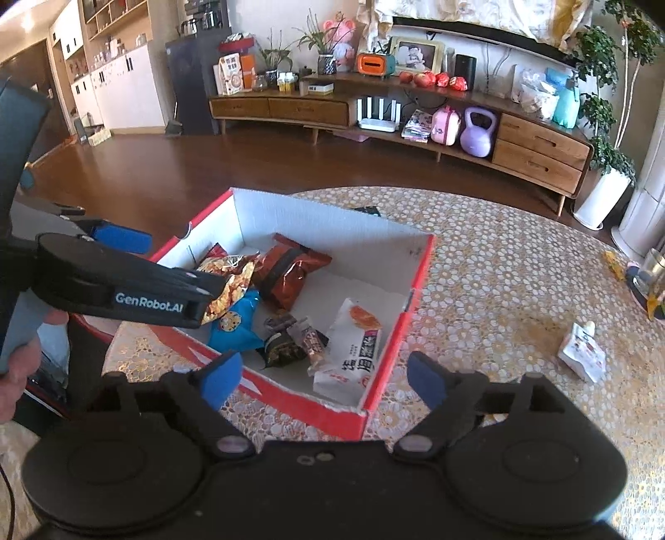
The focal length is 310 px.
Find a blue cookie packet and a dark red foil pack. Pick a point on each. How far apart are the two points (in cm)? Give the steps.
Blue cookie packet: at (232, 332), depth ≈ 32.4 cm
Dark red foil pack: at (280, 272), depth ≈ 36.7 cm
Gap in the image plane ≈ 8.2 cm
Depth gap = 36.7 − 32.4 = 4.3 cm
Distance = √(gap in the image plane² + depth gap²) = √(8.2² + 4.3²) = 9.3 cm
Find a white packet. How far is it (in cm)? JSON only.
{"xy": [354, 334], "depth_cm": 32.0}
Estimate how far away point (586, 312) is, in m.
0.35
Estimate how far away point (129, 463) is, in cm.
4.3
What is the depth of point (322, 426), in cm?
26.4
